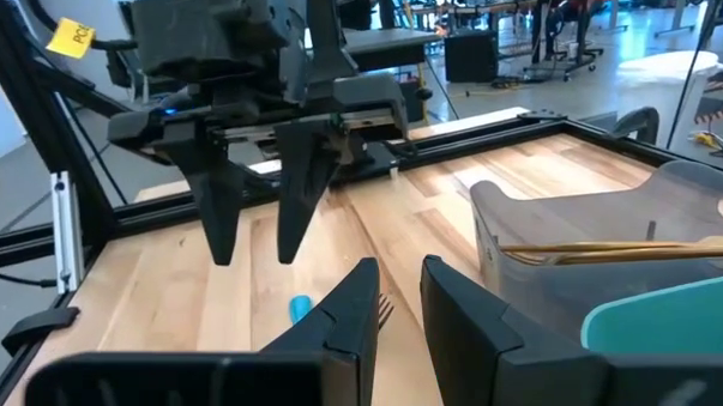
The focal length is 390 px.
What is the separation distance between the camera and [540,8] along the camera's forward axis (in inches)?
170.00

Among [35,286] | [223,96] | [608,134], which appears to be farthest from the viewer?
[608,134]

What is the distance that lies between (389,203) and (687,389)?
489 mm

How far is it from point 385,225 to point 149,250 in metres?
0.307

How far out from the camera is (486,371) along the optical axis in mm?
69

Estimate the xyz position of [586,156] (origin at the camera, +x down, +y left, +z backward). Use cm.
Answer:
(-6.8, -33.1, -56.2)

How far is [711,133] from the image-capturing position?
2437mm

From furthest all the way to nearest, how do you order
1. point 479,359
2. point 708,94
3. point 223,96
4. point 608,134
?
point 708,94 → point 608,134 → point 223,96 → point 479,359

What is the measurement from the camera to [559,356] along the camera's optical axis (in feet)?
0.186

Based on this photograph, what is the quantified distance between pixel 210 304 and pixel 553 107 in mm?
3486

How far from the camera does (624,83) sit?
1.972m

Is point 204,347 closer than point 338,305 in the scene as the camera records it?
No

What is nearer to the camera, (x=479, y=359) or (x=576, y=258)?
(x=479, y=359)

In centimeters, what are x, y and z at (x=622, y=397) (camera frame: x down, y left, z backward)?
(2.0, -2.6, -3.8)

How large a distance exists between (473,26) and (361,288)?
5318mm

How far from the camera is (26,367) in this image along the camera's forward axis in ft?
1.136

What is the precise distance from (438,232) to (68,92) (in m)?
0.464

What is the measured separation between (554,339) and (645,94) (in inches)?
92.67

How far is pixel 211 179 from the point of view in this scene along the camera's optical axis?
9.23 inches

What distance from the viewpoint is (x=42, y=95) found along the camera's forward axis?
0.454m

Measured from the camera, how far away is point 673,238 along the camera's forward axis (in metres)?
0.344

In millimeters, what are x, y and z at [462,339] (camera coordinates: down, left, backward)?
(28, -21, -79)

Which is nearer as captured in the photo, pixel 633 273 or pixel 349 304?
pixel 349 304
